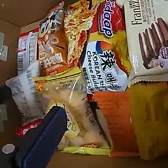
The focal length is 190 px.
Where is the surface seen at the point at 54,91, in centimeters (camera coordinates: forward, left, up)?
(25.0, 3.9, -1.1)

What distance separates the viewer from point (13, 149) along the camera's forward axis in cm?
8.2

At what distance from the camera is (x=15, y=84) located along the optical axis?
0.964 feet

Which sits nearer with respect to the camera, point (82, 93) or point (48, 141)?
point (48, 141)

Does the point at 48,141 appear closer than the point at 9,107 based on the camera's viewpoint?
Yes

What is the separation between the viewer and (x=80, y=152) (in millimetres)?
268

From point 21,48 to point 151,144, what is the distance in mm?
293

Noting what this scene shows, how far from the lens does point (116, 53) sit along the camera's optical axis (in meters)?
0.219

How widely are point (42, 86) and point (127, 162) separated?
0.480ft

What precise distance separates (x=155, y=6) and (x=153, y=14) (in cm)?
1.1

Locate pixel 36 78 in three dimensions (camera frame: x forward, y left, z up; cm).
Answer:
(27.1, 7.0, 0.7)

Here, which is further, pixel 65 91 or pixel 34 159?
pixel 65 91

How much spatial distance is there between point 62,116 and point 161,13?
0.164 meters

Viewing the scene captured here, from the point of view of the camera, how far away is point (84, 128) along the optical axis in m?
0.245

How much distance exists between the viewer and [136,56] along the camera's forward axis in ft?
0.655

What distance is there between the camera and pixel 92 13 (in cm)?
24.4

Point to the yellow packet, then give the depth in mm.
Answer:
(162, 116), 153 mm

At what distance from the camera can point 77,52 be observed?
0.811 ft
